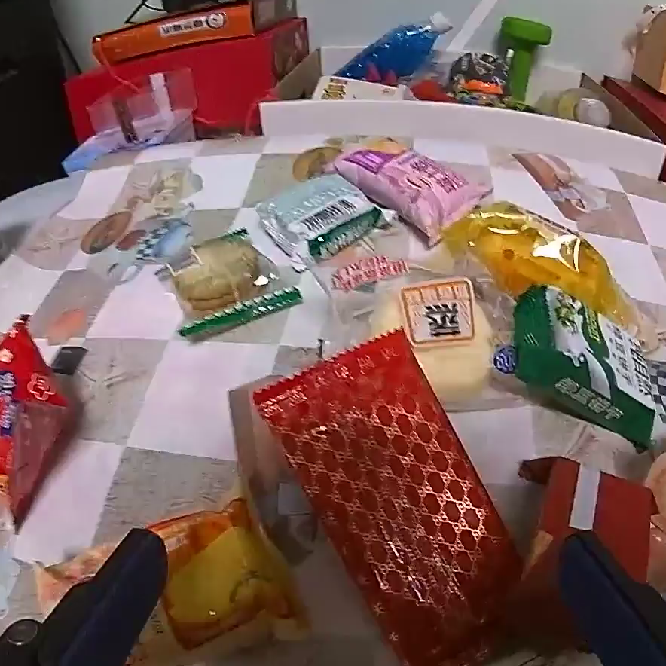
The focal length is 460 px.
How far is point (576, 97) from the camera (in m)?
0.407
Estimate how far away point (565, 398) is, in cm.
18.6
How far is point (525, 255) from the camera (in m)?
0.216
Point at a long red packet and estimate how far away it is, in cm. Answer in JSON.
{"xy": [392, 487], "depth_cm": 15.3}
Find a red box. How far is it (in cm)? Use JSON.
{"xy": [238, 71], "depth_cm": 42.9}
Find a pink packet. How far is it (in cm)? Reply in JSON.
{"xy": [418, 187], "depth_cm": 26.4}
